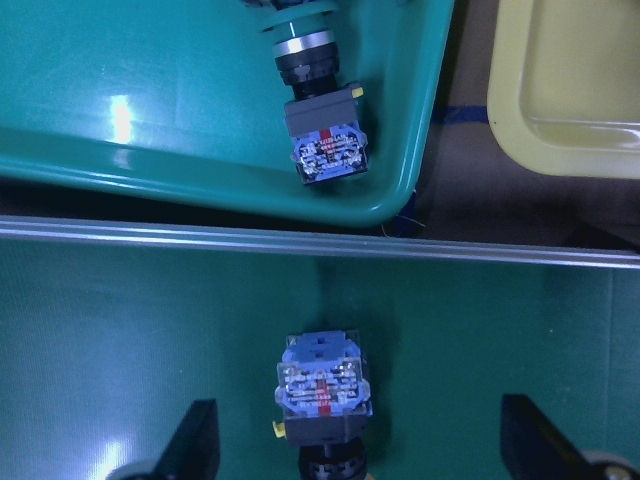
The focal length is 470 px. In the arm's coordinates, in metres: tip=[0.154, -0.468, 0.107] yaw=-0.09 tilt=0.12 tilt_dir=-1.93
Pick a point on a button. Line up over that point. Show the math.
Button: pixel (324, 384)
Where the gripper would land: (354, 374)
Gap right in the image ≈ -0.012 m
Gap up in the image ≈ -0.003 m
Image right, in the arm's axes = (cos(yaw), sin(yaw)) = (cos(-0.09), sin(-0.09)) = (0.996, -0.090)
Image up, in the arm's axes = (-sin(yaw), cos(yaw)) = (0.090, 0.996)
Move = gap right × image right + gap up × image up = -0.012 × (0.996, -0.090) + (-0.003) × (0.090, 0.996) = (-0.012, -0.002) m
Goal = tip + move = (0.154, -0.468) + (-0.012, -0.002) = (0.142, -0.470) m
Distance to move = √((-0.012)² + (-0.002)²) = 0.012 m
Lined up before moving (within 0.02 m)? 0.012 < 0.02, so yes
